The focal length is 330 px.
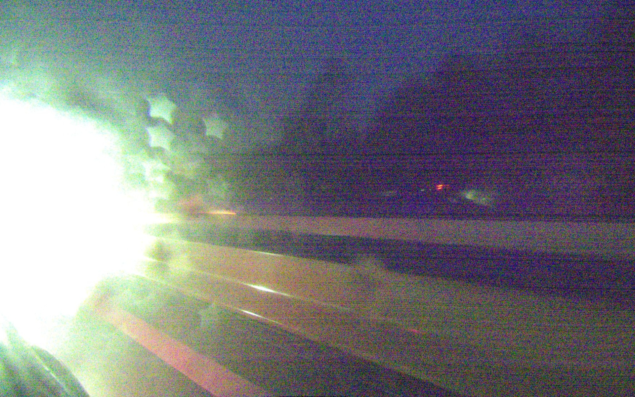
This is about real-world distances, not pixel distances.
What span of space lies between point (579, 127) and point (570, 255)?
29.3m

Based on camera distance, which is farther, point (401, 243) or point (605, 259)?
point (401, 243)

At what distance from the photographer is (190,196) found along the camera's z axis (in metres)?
66.7

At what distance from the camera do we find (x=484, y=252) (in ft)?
13.9

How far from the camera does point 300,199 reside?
1633 inches

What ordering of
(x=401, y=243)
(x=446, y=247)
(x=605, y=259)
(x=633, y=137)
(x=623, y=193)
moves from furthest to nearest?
(x=623, y=193) > (x=633, y=137) > (x=401, y=243) > (x=446, y=247) > (x=605, y=259)

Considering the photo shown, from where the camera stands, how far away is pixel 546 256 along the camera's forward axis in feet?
12.4

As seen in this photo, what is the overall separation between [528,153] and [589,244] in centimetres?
2671

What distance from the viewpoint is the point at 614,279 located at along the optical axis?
11.1 feet

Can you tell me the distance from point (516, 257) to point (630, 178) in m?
28.4

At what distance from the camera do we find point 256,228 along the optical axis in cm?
725

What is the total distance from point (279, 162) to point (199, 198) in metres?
68.3

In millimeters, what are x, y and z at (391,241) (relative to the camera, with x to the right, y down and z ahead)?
(1213, 658, 5065)

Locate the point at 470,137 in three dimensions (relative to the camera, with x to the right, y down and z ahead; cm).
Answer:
(1444, -536, 3025)

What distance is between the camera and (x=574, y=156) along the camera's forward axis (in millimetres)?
25292

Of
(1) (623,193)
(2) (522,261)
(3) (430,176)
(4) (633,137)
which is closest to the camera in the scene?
(2) (522,261)

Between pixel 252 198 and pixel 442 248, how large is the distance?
2063 inches

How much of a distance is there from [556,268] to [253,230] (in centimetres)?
541

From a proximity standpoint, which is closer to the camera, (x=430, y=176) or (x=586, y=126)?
(x=586, y=126)

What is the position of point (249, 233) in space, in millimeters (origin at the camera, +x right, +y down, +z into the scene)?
(-1418, 794, 7407)

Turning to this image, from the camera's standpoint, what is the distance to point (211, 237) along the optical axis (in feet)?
27.7

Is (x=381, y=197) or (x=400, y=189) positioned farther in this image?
(x=400, y=189)

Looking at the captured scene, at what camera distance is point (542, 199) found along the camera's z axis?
79.9 feet
